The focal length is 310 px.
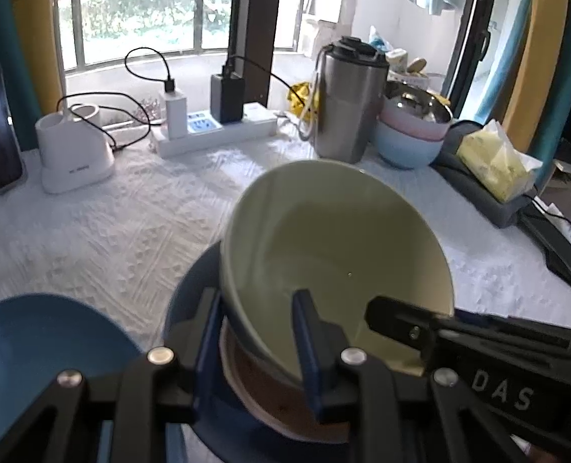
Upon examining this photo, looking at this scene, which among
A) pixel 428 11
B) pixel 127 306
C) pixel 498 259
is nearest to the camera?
pixel 127 306

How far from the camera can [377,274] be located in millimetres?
179

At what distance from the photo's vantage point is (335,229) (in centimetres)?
18.2

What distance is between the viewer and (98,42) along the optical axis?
130.9 cm

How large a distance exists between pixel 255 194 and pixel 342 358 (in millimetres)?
88

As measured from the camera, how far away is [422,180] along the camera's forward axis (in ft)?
1.373

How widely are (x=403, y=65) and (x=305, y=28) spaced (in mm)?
1848

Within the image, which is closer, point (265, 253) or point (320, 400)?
point (320, 400)

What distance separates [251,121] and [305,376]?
1.308 feet

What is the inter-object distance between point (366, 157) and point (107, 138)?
1.259 ft

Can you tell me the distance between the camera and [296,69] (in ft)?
5.896

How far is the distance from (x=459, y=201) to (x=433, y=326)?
0.359m

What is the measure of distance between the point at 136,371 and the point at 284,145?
0.400 meters

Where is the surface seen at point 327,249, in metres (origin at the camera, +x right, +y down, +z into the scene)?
(0.026, 0.011, 0.186)

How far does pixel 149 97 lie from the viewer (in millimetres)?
1615

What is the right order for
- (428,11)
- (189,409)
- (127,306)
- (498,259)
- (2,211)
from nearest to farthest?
(189,409)
(127,306)
(2,211)
(498,259)
(428,11)

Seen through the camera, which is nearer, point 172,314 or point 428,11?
point 172,314

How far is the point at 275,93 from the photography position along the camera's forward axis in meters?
0.629

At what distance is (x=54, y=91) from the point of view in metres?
0.299

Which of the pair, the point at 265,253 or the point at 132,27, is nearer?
the point at 265,253

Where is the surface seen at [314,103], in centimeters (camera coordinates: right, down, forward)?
(4.1, -16.9, 38.1)

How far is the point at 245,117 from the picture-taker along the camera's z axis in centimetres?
43.0

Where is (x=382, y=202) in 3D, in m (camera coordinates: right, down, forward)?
(0.056, -0.016, 0.170)
